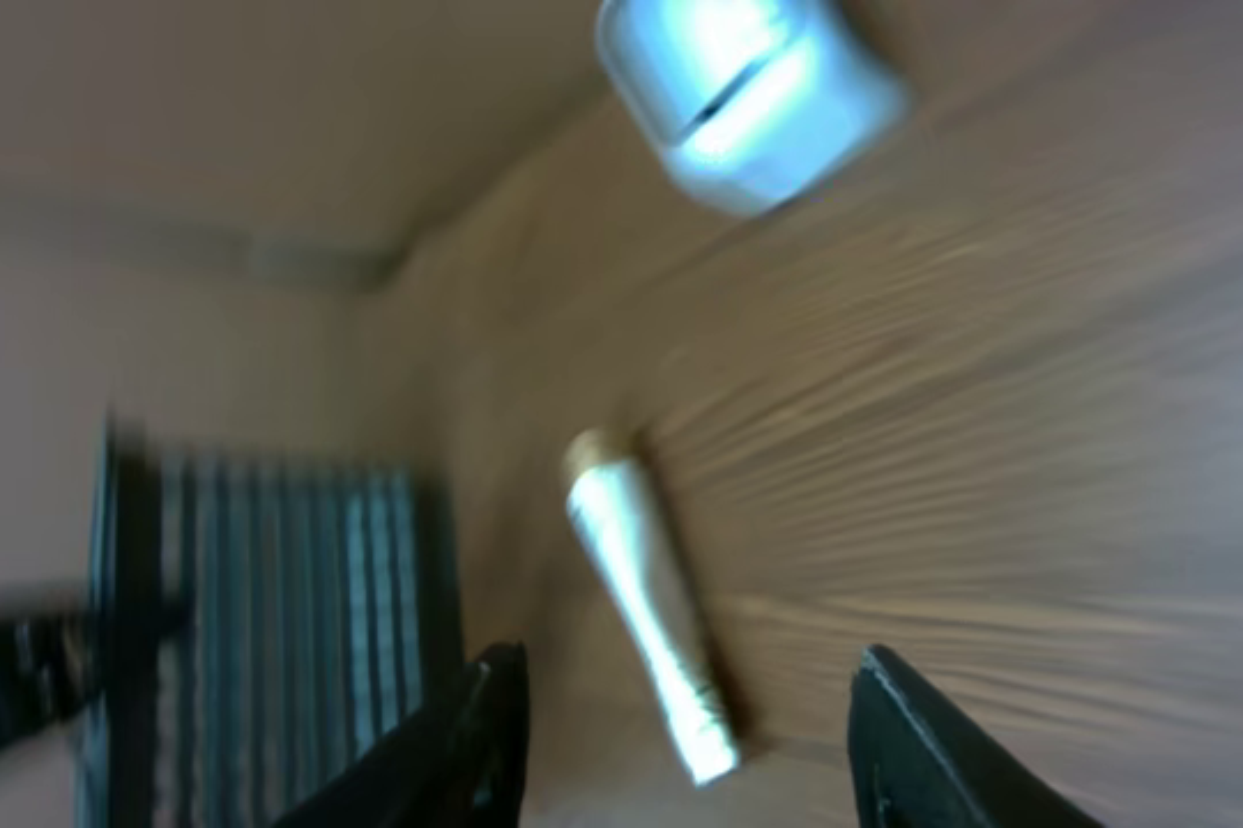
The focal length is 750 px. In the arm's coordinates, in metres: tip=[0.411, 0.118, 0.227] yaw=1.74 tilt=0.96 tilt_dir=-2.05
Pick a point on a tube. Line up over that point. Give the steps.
Tube: pixel (611, 495)
Going straight down, the gripper lands at: (1216, 559)
Error right in the image ≈ -0.310 m
Error up in the image ≈ 0.015 m
Image right, in the arm's axes = (cos(yaw), sin(yaw)) = (cos(1.74), sin(1.74)) = (-0.168, 0.986)
Image up, in the arm's axes = (-sin(yaw), cos(yaw)) = (-0.986, -0.168)
Move = error right × image right + error up × image up = -0.310 × (-0.168, 0.986) + 0.015 × (-0.986, -0.168) = (0.037, -0.308) m
Goal = tip + move = (0.411, 0.118) + (0.037, -0.308) = (0.448, -0.190) m
Length of the move = √(0.037² + (-0.308)²) = 0.310 m
Already lined up (within 0.02 m)? 0.310 ≥ 0.02, so no
